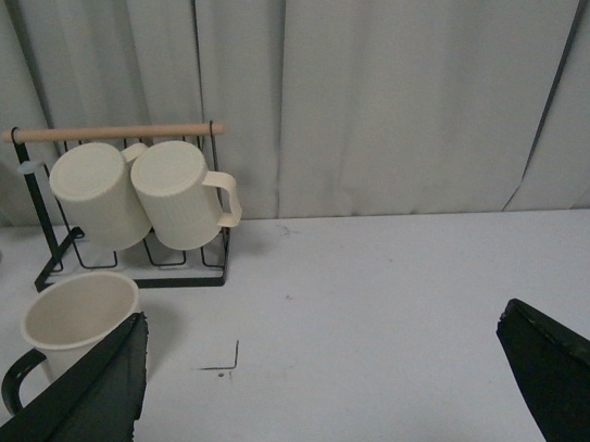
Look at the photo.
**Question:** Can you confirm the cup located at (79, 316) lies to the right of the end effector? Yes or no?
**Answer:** No.

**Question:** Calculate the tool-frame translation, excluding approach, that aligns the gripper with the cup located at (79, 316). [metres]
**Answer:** Left 0.186 metres, down 0.208 metres.

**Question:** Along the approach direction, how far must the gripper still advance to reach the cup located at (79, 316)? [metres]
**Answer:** 0.223 metres.

